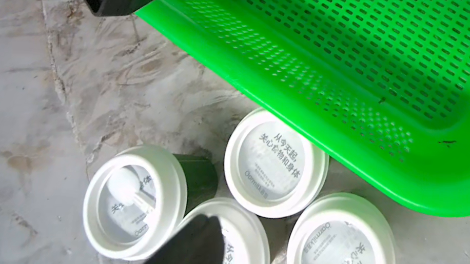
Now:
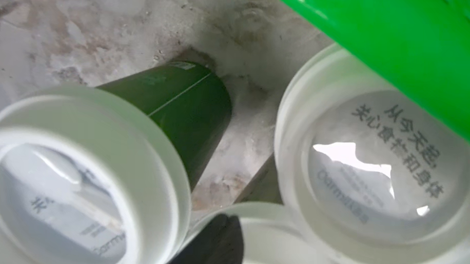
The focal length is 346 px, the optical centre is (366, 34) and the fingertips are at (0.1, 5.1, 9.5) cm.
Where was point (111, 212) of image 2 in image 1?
[149, 205]
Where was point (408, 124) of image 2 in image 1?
[283, 142]
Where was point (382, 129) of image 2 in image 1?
[273, 147]
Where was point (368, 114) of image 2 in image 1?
[267, 139]
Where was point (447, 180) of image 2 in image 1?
[301, 167]
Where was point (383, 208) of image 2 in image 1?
[273, 186]
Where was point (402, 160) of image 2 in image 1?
[281, 160]
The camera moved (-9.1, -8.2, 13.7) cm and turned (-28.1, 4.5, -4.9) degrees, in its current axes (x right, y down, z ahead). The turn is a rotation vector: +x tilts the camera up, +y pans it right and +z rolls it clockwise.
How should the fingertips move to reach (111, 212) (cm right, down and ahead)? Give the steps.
Same point in image 1: (149, 205)
Lens distortion: small
Corrected for the turn = (149, 205) rotated by (28.1, -4.5, 4.9) degrees = (126, 8)
Disparity in y = 8 − 212 = -204 px
Pixels from centre = 8 − 34 = -26 px
Depth = (focal length × move down − pixels from centre × move ahead) / disparity = (346 × (-8.2) − (-26) × 13.7) / (-204) = (-2837.2 − (-356.2)) / (-204) = -2481 / (-204) = 12.2 cm
Right of the camera ≈ -9.0 cm
Down from the camera ≈ 5.9 cm
Offset = (right, down, depth) − fingertips = (-9.0, 5.9, 12.2) − (0.1, 5.1, 9.5) = (-9.1, 0.8, 2.7) cm
Between the fingers? no
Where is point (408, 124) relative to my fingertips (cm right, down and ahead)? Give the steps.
Same point in image 1: (283, 142)
Lens distortion: small
Corrected for the turn = (283, 142) rotated by (28.1, -4.5, 4.9) degrees = (254, -40)
Disparity in y = -40 − 124 = -164 px
Pixels from centre = -40 − 34 = -74 px
Depth = (focal length × move down − pixels from centre × move ahead) / disparity = (346 × (-8.2) − (-74) × 13.7) / (-164) = (-2837.2 − (-1013.8)) / (-164) = -1823.4 / (-164) = 11.1 cm
Right of the camera ≈ 1.4 cm
Down from the camera ≈ 2.7 cm
Offset = (right, down, depth) − fingertips = (1.4, 2.7, 11.1) − (0.1, 5.1, 9.5) = (1.3, -2.4, 1.6) cm
Between the fingers? no
